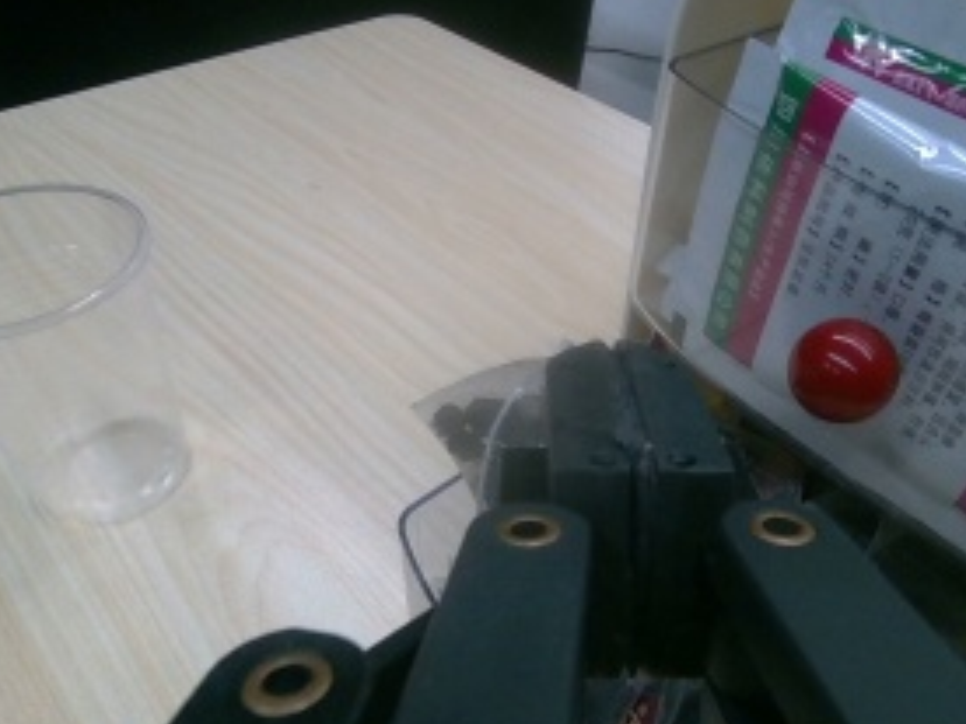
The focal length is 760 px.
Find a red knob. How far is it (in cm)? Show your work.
Pixel: (845, 362)
Edge pixels: (789, 370), (897, 370)
Span in pixels = 897 − 789 = 108 px
Actual span ≈ 1.7 cm
Depth = focal length × actual span / span in pixels = 760 × 1.7 / 108 = 12.0 cm
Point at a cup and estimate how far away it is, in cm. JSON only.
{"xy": [1, 281], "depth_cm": 23.2}
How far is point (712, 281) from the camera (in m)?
0.153
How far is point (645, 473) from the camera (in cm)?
8.3
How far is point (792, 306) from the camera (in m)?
0.138
